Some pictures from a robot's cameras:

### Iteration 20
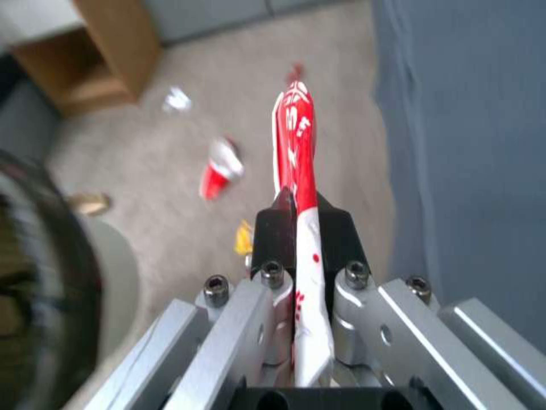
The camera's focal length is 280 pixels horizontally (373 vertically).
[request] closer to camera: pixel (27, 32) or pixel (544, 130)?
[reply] pixel (544, 130)

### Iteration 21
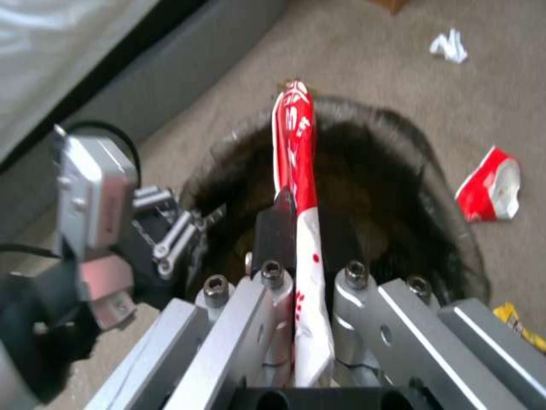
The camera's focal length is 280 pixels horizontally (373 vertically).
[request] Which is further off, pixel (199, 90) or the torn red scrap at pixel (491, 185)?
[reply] pixel (199, 90)

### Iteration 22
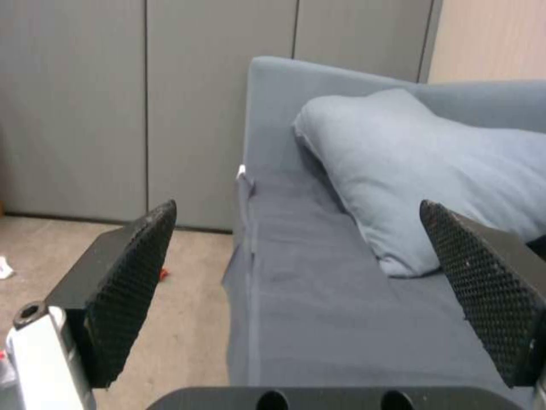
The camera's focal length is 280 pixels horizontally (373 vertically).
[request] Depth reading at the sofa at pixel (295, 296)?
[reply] 298 mm
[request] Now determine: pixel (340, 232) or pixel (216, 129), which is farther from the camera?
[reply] pixel (216, 129)
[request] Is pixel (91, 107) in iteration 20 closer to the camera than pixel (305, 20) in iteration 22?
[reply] no
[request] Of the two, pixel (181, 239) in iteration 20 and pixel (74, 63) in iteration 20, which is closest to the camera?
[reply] pixel (181, 239) in iteration 20

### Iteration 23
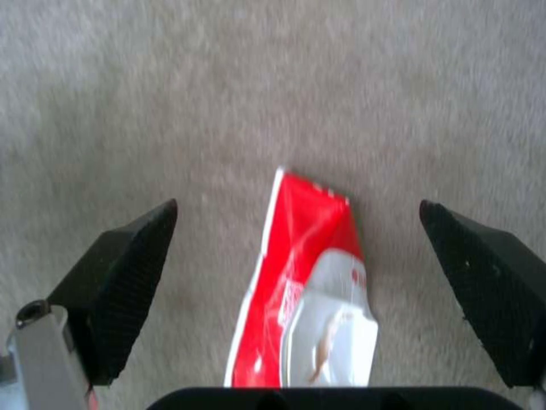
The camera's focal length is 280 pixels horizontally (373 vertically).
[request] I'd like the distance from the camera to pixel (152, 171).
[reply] 281 mm
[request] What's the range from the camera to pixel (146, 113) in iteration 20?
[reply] 1142 mm
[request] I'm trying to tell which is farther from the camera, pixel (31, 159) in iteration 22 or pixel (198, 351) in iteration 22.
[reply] pixel (31, 159) in iteration 22
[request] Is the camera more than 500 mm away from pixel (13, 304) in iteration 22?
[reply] yes
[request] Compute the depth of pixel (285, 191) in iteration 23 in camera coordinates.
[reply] 227 mm
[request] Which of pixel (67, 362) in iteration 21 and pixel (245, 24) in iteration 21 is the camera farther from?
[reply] pixel (245, 24) in iteration 21
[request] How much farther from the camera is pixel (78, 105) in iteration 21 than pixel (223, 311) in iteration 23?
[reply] 567 mm
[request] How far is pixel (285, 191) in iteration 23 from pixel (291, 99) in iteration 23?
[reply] 76 mm
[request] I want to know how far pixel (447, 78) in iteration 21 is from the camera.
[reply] 808 mm
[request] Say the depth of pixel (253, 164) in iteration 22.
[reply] 1016 mm
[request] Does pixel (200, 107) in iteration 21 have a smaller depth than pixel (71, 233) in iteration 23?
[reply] no
